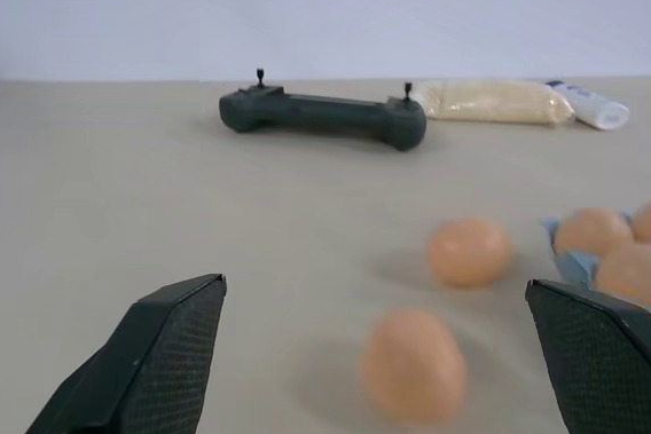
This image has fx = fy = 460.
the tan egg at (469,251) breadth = 1.9 inches.
